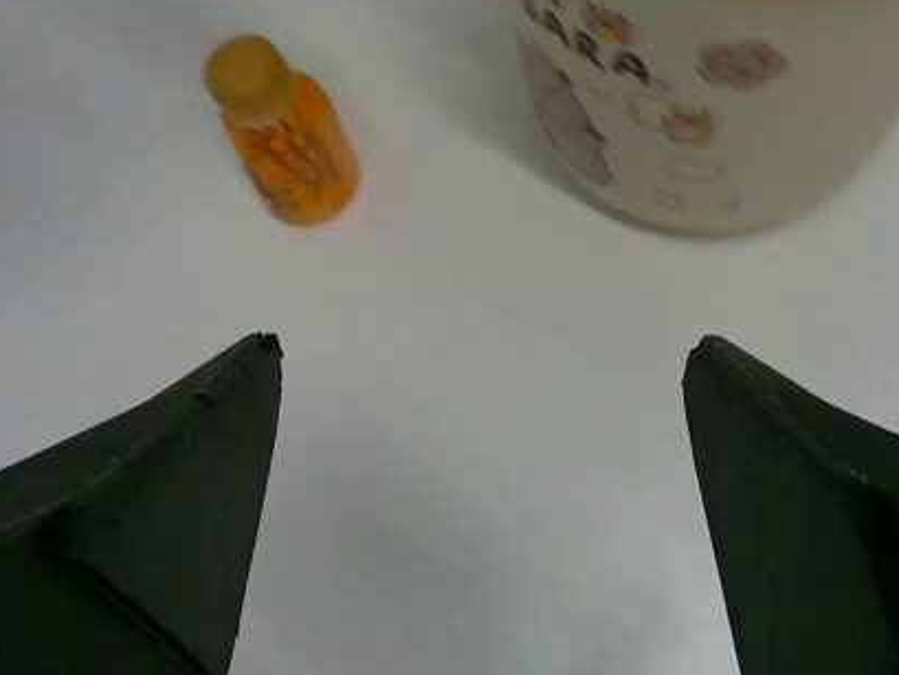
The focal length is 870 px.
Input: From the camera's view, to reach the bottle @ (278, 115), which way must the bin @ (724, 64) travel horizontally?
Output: Left.
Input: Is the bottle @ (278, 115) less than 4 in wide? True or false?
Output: True.
